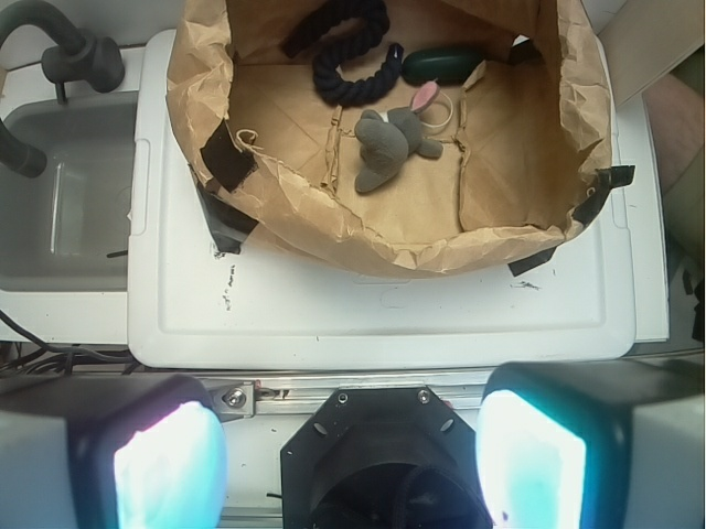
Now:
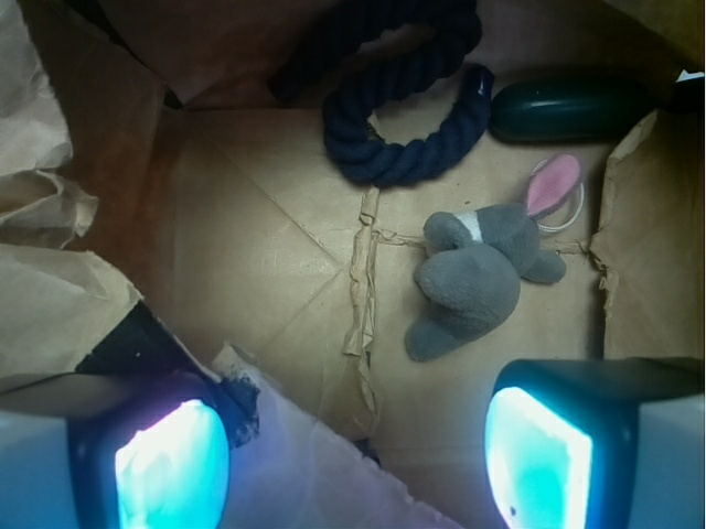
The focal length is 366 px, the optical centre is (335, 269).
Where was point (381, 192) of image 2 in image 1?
[343, 109]
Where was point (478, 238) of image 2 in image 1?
[386, 121]
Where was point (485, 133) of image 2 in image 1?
[400, 79]
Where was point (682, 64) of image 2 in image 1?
[512, 35]
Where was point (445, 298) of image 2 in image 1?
[364, 136]
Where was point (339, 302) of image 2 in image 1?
[319, 165]
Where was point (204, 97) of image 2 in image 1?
[249, 57]
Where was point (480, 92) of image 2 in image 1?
[395, 55]
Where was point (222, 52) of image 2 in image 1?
[262, 32]
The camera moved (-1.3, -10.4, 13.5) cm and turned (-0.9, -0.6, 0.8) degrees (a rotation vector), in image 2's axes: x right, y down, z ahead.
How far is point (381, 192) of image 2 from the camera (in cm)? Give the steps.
In image 1: (343, 109)
Lens distortion: small
Without the rotation = (343, 109) rotated by (0.9, 0.6, -0.8) degrees = (345, 102)
Parallax in y = 102 - 192 = -90 px
Pixels from centre = 102 - 269 = -167 px
Depth = (focal length * move down - pixels from centre * move ahead) / parallax = (366 * (-10.4) - (-167) * 13.5) / (-90) = (-3806.4 - (-2254.5)) / (-90) = -1551.9 / (-90) = 17.2 cm
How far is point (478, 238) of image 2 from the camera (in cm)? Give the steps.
In image 1: (386, 121)
Lens distortion: small
Without the rotation = (386, 121) rotated by (0.9, 0.6, -0.8) degrees = (388, 113)
Parallax in y = 113 - 238 = -125 px
Pixels from centre = 113 - 269 = -156 px
Depth = (focal length * move down - pixels from centre * move ahead) / parallax = (366 * (-10.4) - (-156) * 13.5) / (-125) = (-3806.4 - (-2106)) / (-125) = -1700.4 / (-125) = 13.6 cm
